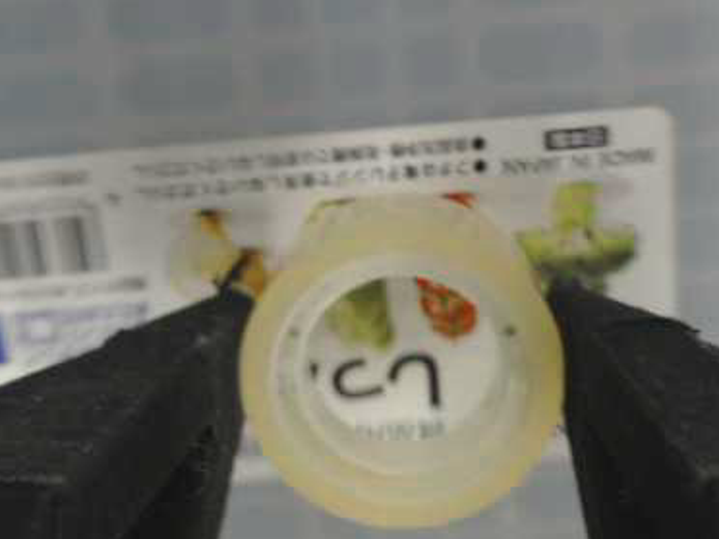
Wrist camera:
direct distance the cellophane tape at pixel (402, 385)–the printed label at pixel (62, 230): 0.05 m
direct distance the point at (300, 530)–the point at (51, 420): 0.09 m
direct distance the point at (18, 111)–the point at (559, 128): 0.08 m
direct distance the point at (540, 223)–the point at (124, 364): 0.07 m
